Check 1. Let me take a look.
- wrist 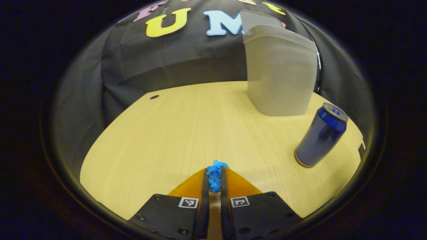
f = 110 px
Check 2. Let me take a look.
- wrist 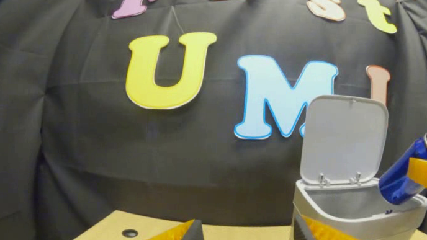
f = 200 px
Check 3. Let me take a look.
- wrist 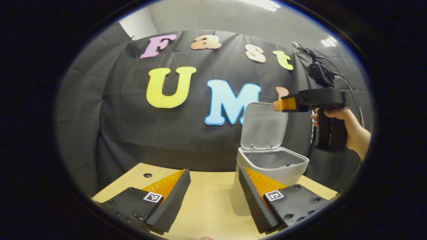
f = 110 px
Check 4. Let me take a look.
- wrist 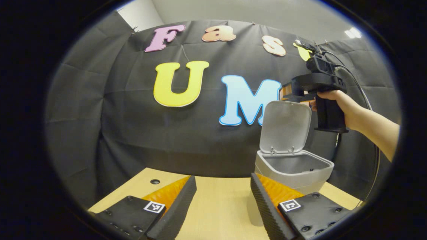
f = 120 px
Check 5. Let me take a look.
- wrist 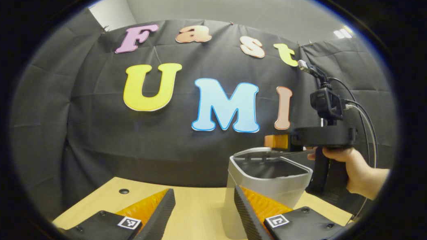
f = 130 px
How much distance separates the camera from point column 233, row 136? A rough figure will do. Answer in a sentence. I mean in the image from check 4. The estimated depth of point column 233, row 136 from the camera is 68 centimeters.
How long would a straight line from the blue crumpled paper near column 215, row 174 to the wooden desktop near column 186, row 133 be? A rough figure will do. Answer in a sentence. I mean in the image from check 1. The estimated distance from the wooden desktop near column 186, row 133 to the blue crumpled paper near column 215, row 174 is 16 centimeters.
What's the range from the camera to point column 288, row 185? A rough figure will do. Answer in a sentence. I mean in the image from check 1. Relative to the camera, point column 288, row 185 sits at a depth of 12 centimeters.
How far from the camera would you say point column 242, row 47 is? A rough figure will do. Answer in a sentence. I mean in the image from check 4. Seen from the camera, point column 242, row 47 lies at a depth of 67 centimeters.
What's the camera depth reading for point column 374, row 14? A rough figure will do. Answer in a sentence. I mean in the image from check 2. The photo places point column 374, row 14 at a depth of 63 centimeters.
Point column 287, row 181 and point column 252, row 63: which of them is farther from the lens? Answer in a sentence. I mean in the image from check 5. Of point column 287, row 181 and point column 252, row 63, the more distant from the viewpoint is point column 252, row 63.
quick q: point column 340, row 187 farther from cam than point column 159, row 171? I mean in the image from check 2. No.
